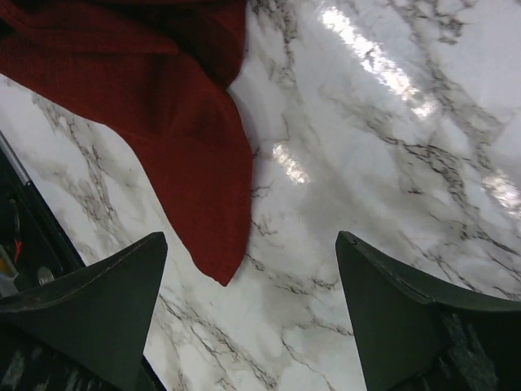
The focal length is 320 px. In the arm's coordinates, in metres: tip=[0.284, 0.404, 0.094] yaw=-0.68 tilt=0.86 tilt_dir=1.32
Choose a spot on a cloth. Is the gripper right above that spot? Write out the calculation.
Cloth: pixel (145, 68)
Going straight down, the gripper lands at: (301, 215)
Gap right in the image ~ -0.076 m
Gap up in the image ~ 0.091 m
Image right, in the arm's axes = (cos(yaw), sin(yaw)) = (cos(-0.68), sin(-0.68)) = (0.778, -0.629)
Image up, in the arm's axes = (-sin(yaw), cos(yaw)) = (0.629, 0.778)
Move = gap right * image right + gap up * image up = -0.076 * (0.778, -0.629) + 0.091 * (0.629, 0.778) = (-0.002, 0.119) m
New position = tip + move = (0.284, 0.404) + (-0.002, 0.119) = (0.282, 0.523) m
Distance to move = sqrt((-0.002)**2 + 0.119**2) = 0.119 m
Lined up (within 0.02 m)? 0.119 >= 0.02, so no
